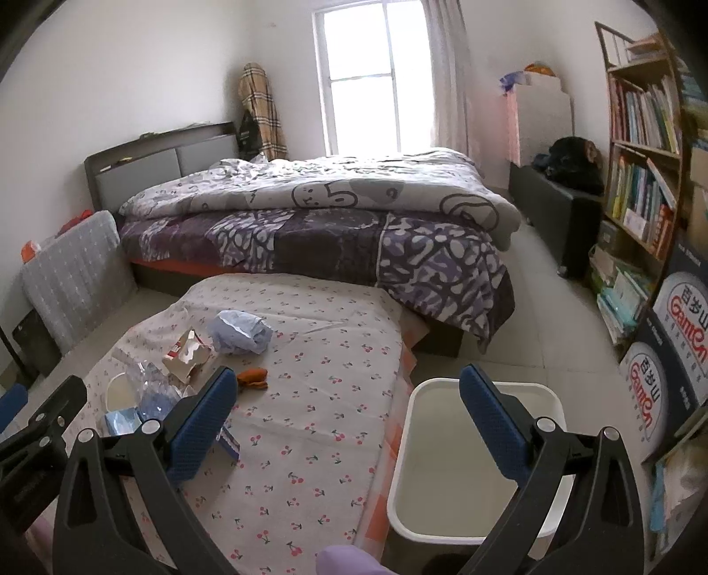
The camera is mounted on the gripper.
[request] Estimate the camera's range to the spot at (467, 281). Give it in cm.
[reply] 51.5
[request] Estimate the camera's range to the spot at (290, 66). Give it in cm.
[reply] 204.3
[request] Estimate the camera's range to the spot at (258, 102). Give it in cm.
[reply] 211.4
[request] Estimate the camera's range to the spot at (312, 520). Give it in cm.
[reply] 20.7
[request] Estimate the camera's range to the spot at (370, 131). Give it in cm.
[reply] 232.0
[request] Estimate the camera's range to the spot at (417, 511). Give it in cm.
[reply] 26.5
